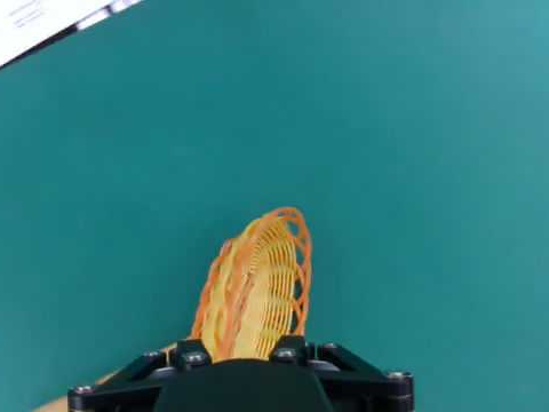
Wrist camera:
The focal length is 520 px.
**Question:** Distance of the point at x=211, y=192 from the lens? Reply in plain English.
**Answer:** Looks like 49.5 cm.

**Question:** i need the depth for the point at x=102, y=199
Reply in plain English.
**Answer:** It's roughly 47.7 cm from the lens.

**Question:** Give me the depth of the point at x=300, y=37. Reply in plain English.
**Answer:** Depth: 54.5 cm.

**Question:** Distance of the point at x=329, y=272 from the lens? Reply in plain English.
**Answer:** Looks like 49.7 cm.

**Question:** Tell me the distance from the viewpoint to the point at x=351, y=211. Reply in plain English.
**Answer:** The camera is 51.4 cm from the point at x=351, y=211.

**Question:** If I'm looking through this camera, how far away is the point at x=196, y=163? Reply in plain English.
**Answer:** Close to 49.9 cm.

